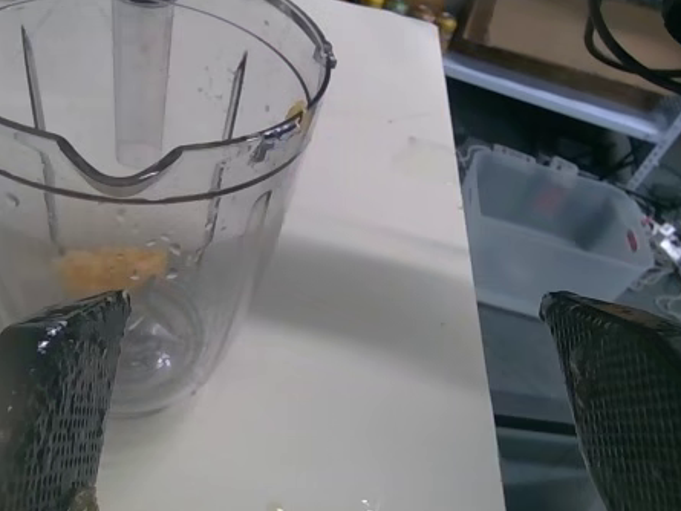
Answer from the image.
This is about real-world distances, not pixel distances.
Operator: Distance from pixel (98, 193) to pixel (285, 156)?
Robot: 5.5 cm
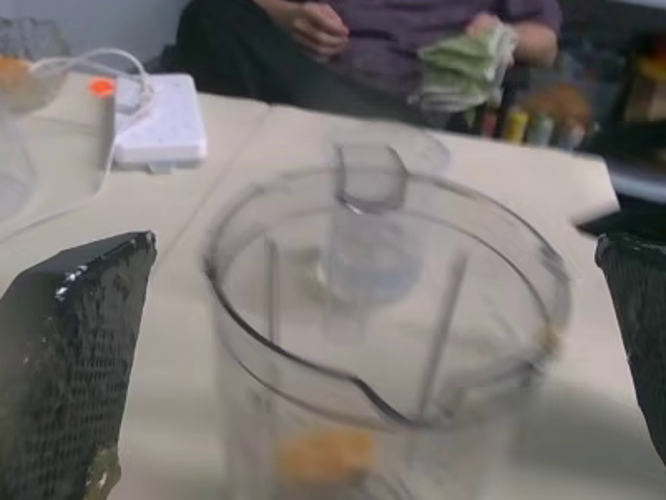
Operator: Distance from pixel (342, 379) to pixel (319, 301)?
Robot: 13.8 cm
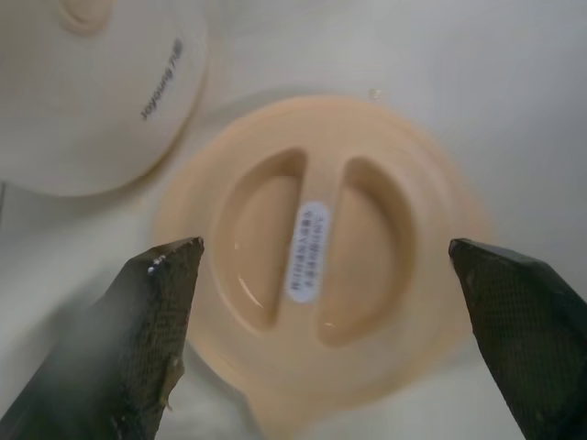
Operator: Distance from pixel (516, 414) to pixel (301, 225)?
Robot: 9.0 cm
